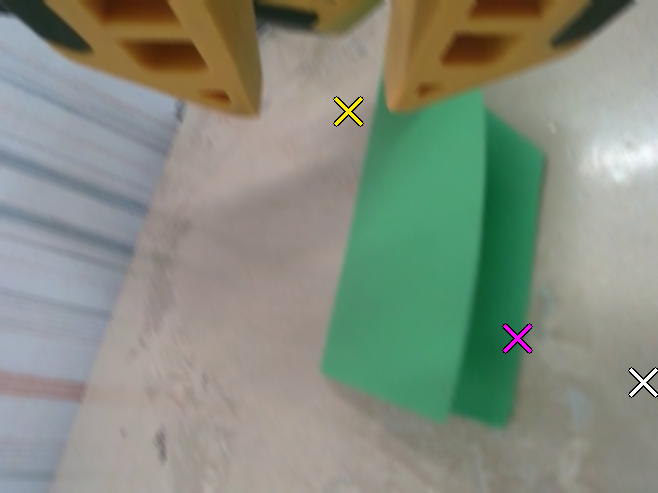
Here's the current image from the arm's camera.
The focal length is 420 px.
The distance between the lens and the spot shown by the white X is 10.9cm.
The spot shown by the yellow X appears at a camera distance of 27.6cm.
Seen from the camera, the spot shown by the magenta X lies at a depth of 13.9cm.
